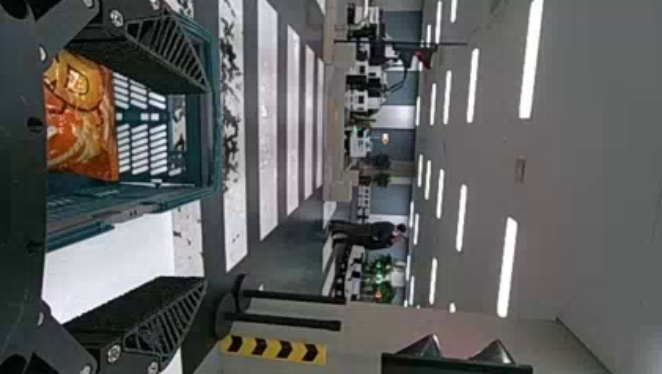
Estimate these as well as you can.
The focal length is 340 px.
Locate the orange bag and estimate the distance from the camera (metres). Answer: x=82, y=131, 0.34 meters
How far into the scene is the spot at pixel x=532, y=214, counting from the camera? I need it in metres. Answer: about 3.47 meters
